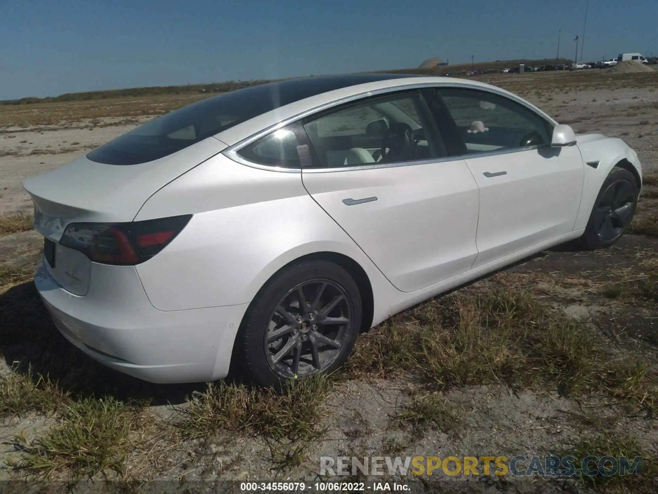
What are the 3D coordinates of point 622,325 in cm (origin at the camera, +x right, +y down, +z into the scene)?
(185, 49, 318)

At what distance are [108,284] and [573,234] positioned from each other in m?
3.50

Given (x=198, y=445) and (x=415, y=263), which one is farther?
(x=415, y=263)

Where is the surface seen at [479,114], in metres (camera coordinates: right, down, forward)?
(1.09, -0.96, 3.65)

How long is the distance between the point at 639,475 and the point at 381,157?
6.51 ft

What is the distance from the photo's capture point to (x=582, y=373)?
2.62 meters

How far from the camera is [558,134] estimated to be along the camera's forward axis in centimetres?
364

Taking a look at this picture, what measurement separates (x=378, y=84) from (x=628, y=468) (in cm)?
230

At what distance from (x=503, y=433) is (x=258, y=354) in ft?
3.93

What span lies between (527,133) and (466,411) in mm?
2212

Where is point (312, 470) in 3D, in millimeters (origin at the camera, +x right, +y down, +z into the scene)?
(-72, 962, 2178)

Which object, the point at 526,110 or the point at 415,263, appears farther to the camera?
the point at 526,110

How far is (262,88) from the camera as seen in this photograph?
3254 millimetres

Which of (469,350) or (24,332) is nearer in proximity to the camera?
(469,350)

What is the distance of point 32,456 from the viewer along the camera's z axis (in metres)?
2.21

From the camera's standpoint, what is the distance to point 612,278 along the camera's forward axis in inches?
152

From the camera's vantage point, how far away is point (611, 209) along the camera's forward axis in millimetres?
4363

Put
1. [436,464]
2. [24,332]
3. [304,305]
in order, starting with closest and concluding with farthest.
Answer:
[436,464] → [304,305] → [24,332]

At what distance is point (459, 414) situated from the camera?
2.45 m

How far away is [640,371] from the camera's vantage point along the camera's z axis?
255 cm

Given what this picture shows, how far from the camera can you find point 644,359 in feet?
9.20

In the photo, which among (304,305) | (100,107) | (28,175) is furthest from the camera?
(100,107)

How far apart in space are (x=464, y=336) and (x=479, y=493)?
102cm
